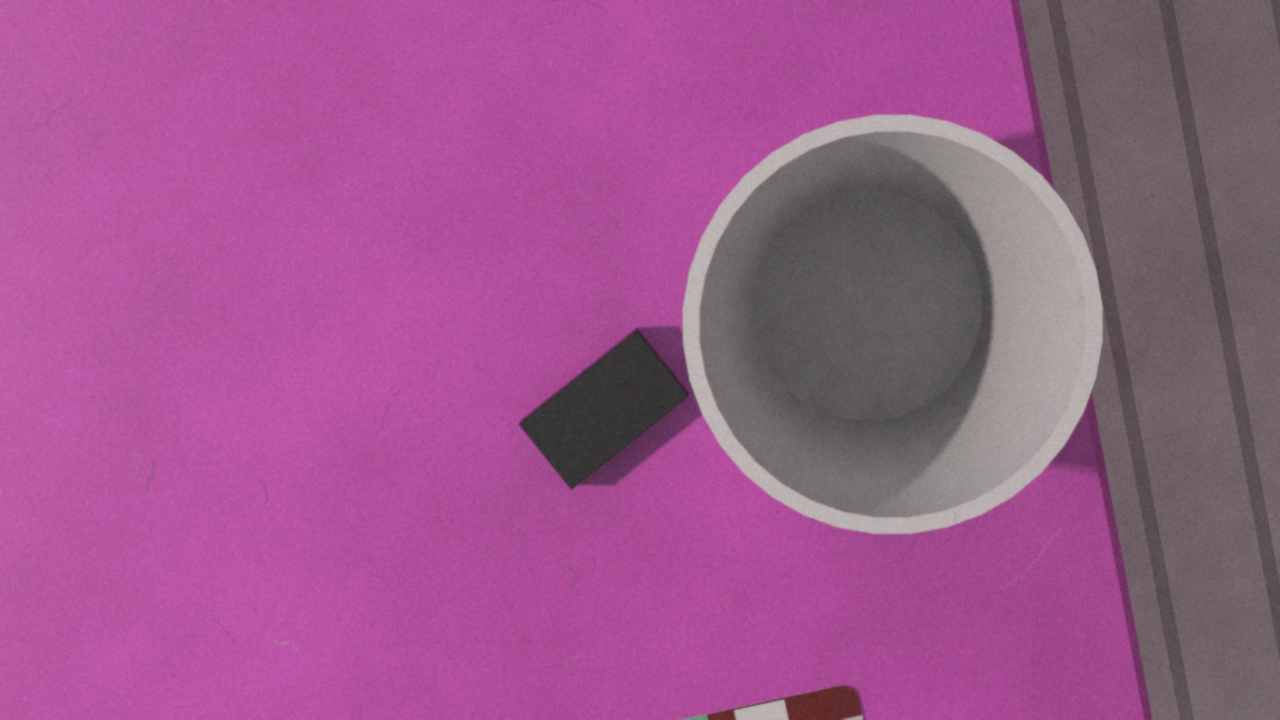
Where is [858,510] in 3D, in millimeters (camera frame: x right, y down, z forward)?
(40, 28, 656)

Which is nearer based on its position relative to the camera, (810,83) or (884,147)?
(884,147)

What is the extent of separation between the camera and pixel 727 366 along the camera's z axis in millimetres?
683

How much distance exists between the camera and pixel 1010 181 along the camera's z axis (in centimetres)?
65.7

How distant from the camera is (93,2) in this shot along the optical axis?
29.06 inches

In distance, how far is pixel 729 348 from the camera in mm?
692

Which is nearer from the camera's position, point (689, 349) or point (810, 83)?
point (689, 349)

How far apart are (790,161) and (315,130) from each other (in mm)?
131

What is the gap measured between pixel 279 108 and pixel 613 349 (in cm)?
8.6

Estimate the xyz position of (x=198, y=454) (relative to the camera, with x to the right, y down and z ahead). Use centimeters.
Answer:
(-9.2, 2.0, 74.3)

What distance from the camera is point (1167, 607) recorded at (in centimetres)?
139.3

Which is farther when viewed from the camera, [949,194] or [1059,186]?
[1059,186]

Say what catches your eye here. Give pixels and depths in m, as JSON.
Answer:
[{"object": "block", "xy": [604, 408], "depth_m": 0.730}]

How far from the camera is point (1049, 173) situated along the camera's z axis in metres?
0.74

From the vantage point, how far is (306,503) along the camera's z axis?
0.74m

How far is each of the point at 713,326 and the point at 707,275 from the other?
0.067 feet

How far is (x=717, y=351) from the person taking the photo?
674 mm

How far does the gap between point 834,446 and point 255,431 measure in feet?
0.41
